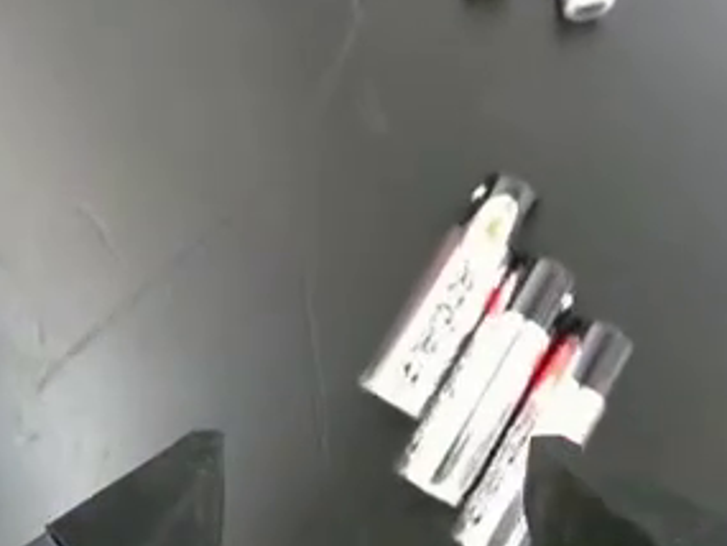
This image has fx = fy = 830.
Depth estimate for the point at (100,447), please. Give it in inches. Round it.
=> Approximately 7 in.
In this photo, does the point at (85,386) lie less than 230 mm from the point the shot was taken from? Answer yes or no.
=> Yes.
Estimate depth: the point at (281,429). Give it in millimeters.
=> Approximately 178 mm.
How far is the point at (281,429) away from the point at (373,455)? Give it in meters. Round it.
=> Approximately 0.02 m.
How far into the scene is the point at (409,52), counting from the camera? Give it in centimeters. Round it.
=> Approximately 20 cm.
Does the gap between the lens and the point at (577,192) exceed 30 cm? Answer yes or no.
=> No.
